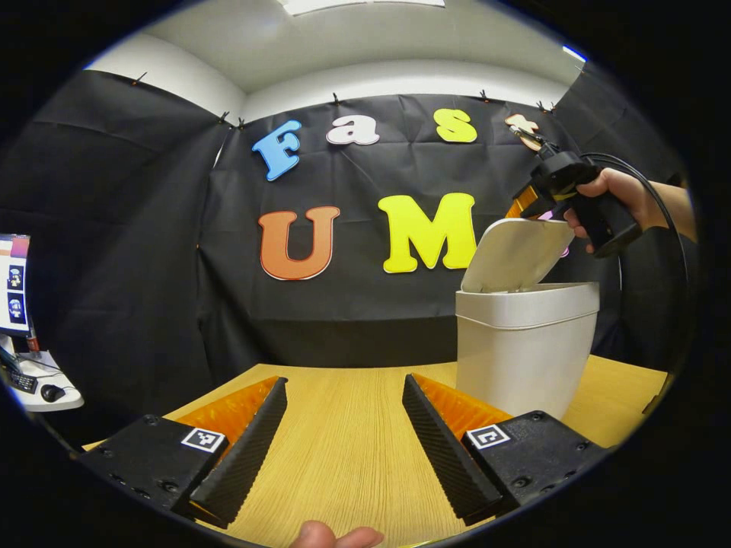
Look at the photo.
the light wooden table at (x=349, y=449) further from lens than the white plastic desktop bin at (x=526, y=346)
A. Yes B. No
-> A.
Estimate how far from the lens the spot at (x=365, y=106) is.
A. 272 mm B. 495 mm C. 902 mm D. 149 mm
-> C.
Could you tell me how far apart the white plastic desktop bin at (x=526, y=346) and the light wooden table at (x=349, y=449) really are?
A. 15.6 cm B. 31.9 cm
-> B.
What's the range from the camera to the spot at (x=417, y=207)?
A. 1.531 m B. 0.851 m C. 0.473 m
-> B.
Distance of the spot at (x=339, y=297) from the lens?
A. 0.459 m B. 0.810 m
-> B.
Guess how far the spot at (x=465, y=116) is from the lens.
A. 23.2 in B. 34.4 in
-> B.
